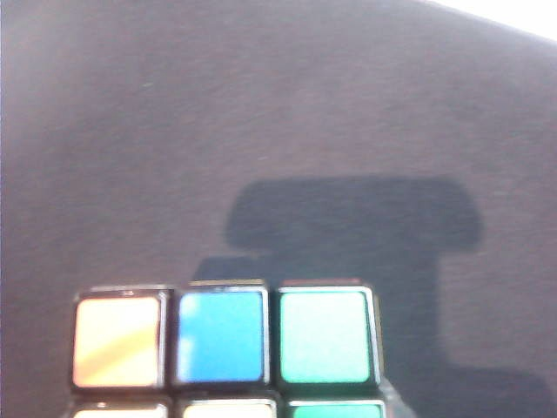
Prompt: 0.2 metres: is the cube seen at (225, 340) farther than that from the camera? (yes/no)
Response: No.

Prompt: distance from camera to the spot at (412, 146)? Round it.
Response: 0.14 metres.

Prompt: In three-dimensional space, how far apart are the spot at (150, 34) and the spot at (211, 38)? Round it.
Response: 0.03 metres.

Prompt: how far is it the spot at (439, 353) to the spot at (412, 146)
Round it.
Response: 0.07 metres.

